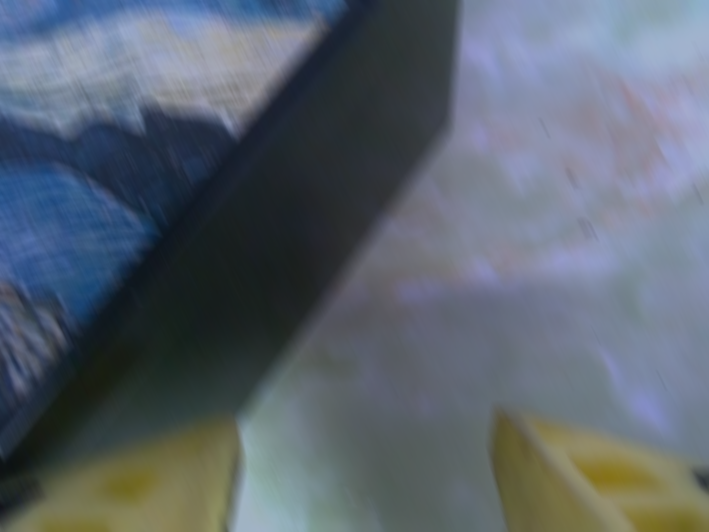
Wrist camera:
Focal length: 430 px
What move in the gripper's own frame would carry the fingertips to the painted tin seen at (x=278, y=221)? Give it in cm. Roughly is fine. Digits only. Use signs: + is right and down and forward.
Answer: (-2, -4, 3)
